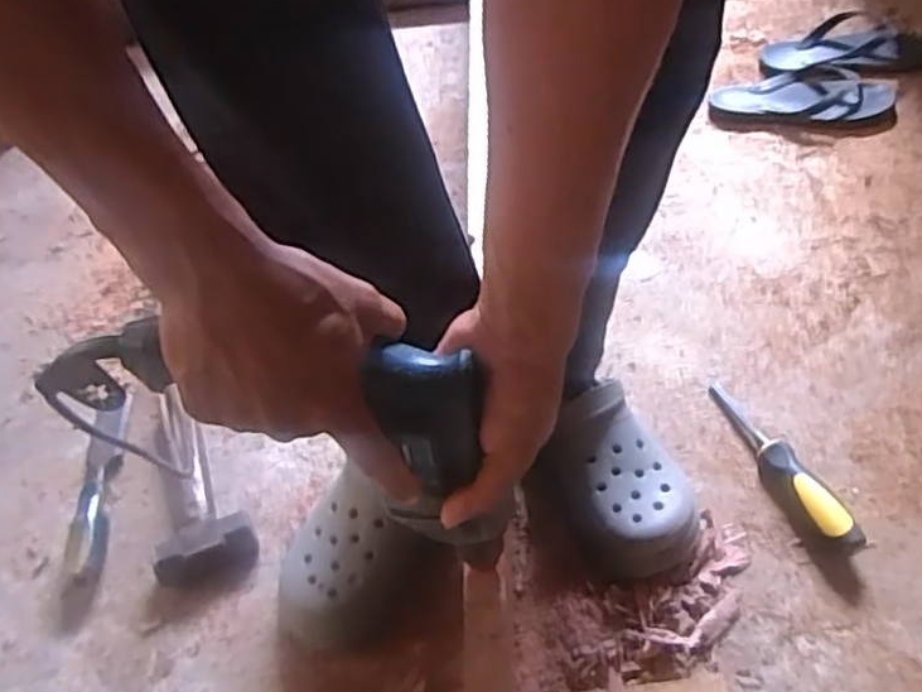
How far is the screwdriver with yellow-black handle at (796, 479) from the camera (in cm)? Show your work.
Opposite edges: (707, 388), (856, 550)
True size ≈ 21.3 cm
Size in the image = √((856 − 707)² + (550 − 388)²) = 220 px
Focal length ≈ 800 px
Distance = focal length × true size / size in the image = 800 × 21.3 / 220 = 77.5 cm
